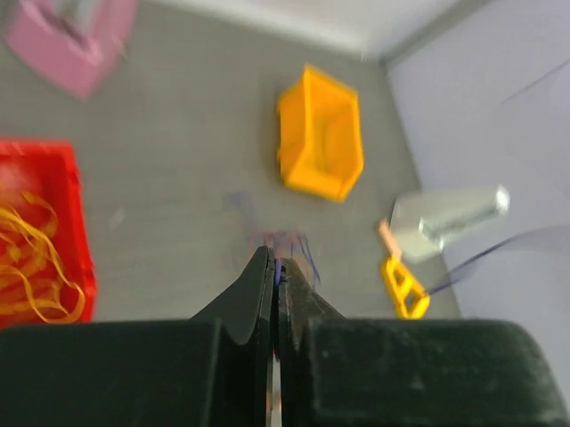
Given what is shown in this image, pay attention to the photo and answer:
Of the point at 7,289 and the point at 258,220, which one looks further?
the point at 258,220

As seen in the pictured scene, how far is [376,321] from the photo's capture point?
0.035 m

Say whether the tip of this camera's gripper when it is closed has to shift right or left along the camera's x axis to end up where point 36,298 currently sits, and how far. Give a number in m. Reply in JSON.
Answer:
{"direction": "left", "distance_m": 0.223}

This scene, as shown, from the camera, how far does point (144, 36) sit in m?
0.523

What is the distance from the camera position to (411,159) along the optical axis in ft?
2.889

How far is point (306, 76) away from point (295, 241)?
0.840 ft

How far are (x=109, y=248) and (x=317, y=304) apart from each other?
0.384 metres

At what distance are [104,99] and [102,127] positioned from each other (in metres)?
0.039

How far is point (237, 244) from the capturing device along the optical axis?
52.5 cm

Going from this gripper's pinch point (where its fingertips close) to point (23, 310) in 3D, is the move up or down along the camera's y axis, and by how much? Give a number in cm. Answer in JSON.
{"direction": "down", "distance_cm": 6.9}

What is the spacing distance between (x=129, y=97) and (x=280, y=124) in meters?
0.240

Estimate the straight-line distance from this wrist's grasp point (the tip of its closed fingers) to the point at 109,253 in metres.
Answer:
0.328

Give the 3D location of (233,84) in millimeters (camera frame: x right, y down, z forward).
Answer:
(-80, -203, 601)

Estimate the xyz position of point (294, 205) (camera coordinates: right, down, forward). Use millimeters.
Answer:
(15, -13, 611)

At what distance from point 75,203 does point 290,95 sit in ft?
1.264

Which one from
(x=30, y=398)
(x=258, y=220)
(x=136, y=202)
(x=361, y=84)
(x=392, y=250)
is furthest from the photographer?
(x=361, y=84)

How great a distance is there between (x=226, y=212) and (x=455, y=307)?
57.6cm

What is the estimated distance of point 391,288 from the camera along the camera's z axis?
691mm

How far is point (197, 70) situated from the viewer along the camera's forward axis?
564mm

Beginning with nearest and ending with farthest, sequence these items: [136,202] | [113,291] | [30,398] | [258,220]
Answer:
[30,398] < [113,291] < [136,202] < [258,220]

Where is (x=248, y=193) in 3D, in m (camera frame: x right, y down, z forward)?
(-0.052, -0.029, 0.562)

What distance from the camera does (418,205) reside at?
73.7 centimetres

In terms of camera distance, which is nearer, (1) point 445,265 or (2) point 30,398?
(2) point 30,398

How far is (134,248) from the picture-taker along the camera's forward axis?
437 mm

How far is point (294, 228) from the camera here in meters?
0.598

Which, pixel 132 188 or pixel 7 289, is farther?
pixel 132 188

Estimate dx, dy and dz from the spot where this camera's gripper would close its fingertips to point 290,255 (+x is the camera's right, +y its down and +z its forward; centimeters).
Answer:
(1.2, 4.4, 42.8)
